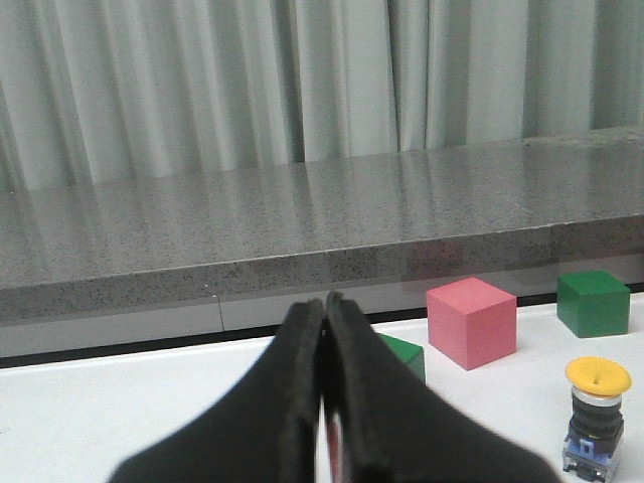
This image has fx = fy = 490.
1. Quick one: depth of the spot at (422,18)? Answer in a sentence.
It's 1084 millimeters away.
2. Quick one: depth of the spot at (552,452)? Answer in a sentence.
It's 360 millimeters away.
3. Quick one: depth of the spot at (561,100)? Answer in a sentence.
It's 1186 millimeters away.
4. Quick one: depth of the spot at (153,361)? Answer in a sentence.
It's 541 millimeters away.
